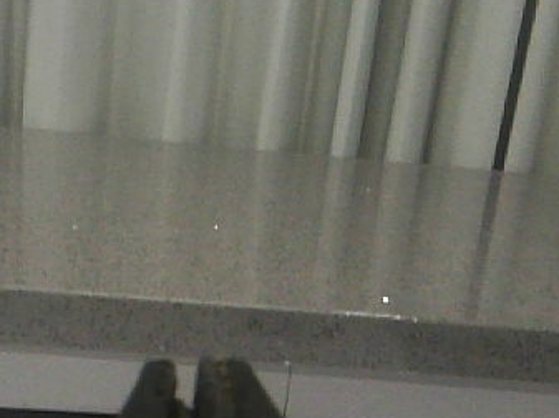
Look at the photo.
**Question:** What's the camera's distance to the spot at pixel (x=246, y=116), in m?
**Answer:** 1.160 m

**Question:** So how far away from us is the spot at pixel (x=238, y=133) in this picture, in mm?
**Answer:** 1169 mm

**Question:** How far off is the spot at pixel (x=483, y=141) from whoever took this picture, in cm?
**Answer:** 121.0 cm

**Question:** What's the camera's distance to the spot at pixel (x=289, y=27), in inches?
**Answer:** 43.6 in

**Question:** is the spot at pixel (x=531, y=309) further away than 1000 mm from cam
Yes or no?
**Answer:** no

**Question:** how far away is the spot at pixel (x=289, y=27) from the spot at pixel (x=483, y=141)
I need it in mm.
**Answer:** 332 mm

